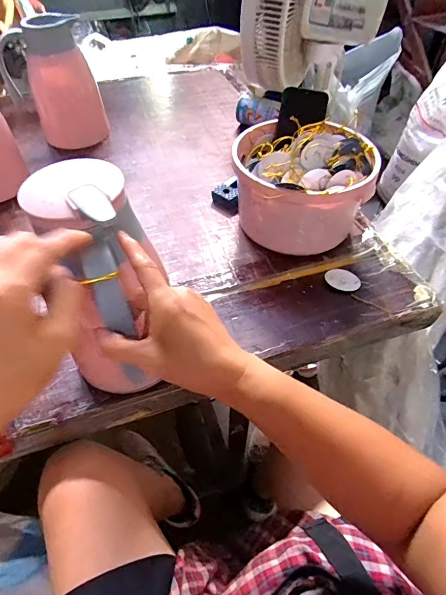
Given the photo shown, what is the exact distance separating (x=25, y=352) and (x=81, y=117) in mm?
796

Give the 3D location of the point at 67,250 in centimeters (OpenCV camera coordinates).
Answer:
(-9.9, -3.0, 24.4)

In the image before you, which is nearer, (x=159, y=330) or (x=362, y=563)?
(x=159, y=330)

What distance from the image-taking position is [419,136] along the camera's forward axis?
1554mm

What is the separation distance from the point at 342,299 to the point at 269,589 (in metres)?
0.37

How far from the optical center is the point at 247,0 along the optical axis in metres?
0.75

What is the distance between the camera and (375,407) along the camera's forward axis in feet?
2.03

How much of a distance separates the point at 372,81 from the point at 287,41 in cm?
135.3

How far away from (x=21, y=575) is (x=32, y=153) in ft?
2.63

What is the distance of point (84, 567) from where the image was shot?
1.344 feet

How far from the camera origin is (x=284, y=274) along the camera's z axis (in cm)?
60.7

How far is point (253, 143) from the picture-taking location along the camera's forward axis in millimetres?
649

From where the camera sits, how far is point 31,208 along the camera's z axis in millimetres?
306

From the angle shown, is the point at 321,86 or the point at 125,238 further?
the point at 321,86

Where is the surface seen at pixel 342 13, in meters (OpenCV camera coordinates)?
(0.246, -0.583, 0.785)

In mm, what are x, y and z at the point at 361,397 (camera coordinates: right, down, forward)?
(238, 172, 656)

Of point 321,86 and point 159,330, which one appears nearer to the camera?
point 159,330

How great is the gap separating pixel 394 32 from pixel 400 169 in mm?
725

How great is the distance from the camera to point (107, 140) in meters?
0.90

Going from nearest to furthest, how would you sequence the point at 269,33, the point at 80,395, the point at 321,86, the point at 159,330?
the point at 159,330, the point at 80,395, the point at 269,33, the point at 321,86

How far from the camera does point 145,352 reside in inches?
11.85

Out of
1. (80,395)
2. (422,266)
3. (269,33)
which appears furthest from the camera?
(269,33)

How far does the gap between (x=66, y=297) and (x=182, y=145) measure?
0.73 metres
